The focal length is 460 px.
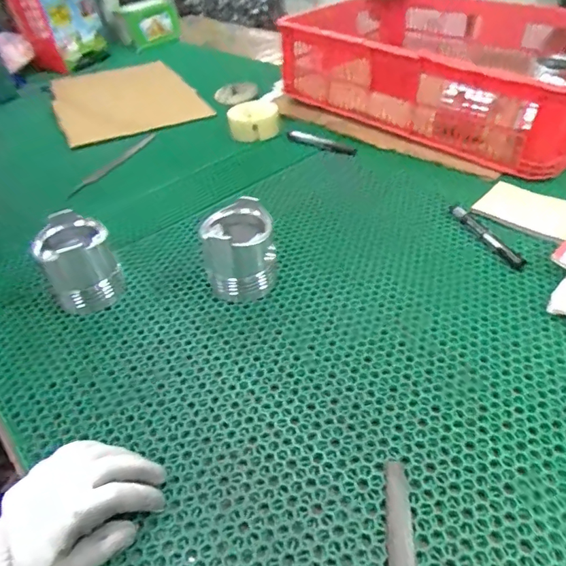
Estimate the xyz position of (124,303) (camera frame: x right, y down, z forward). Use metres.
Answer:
(-0.190, 0.025, 0.548)

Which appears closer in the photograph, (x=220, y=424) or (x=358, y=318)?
(x=220, y=424)

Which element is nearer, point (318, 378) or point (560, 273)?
point (318, 378)

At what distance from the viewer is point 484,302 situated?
52.9 centimetres

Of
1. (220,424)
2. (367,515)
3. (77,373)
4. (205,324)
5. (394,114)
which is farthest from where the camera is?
(394,114)

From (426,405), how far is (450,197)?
371mm

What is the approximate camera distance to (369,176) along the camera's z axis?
0.738 metres

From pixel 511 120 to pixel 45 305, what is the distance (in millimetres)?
710

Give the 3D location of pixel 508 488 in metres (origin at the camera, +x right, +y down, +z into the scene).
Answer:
(0.183, 0.167, 0.372)

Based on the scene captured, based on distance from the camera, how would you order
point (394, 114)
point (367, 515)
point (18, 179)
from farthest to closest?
point (18, 179), point (394, 114), point (367, 515)

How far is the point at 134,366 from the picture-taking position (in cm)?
48.2

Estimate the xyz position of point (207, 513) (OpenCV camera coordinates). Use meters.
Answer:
(-0.062, 0.187, 0.372)

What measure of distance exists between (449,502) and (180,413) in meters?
0.248

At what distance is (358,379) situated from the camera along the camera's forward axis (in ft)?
1.509

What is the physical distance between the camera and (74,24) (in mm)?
1095

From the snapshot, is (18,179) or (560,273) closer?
(560,273)

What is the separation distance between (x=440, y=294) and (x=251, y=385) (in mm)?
250

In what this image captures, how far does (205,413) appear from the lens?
0.439m

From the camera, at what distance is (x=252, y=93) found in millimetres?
1065

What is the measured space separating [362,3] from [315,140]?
51.2cm

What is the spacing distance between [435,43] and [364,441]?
116.3cm

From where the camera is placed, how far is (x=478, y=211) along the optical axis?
2.136ft

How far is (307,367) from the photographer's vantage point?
474mm
